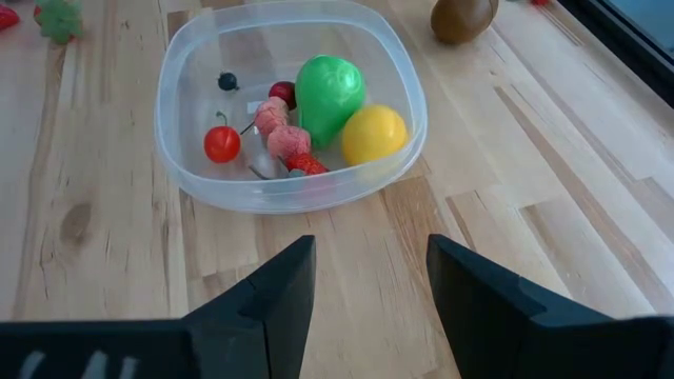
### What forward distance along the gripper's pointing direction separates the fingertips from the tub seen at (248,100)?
18.7 cm

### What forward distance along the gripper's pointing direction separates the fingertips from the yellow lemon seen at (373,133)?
12.0 cm

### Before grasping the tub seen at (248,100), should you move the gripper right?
no

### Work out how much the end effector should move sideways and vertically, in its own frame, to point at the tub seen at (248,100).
8.9 cm left, 2.8 cm up

